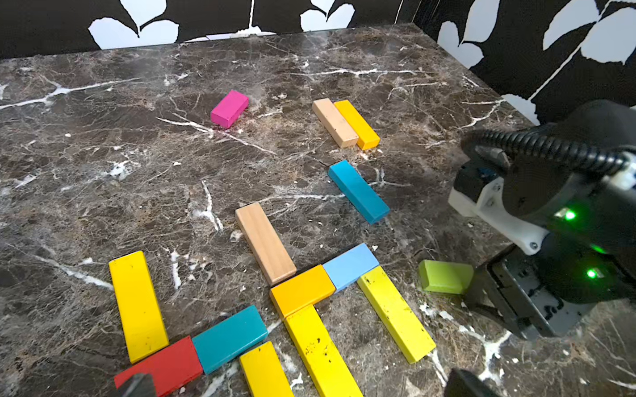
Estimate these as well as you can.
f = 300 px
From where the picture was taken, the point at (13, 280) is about 9.6 inches away.
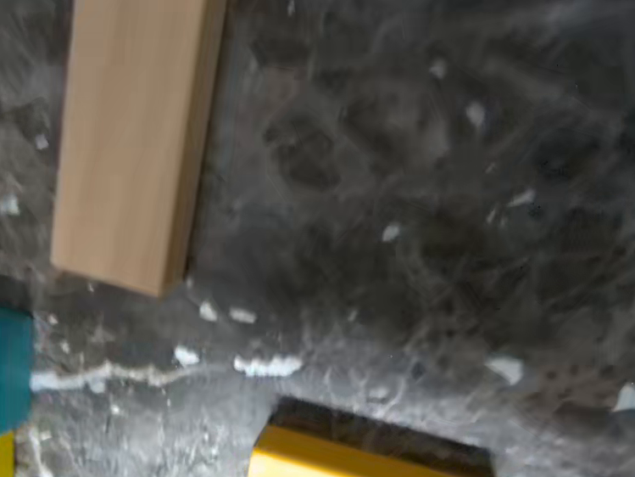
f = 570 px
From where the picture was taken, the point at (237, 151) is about 5.5 inches away.
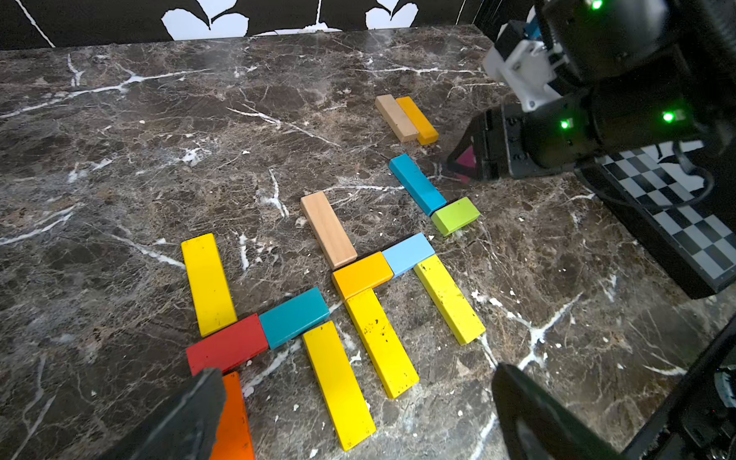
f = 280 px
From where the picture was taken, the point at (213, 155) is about 13.3 inches away.
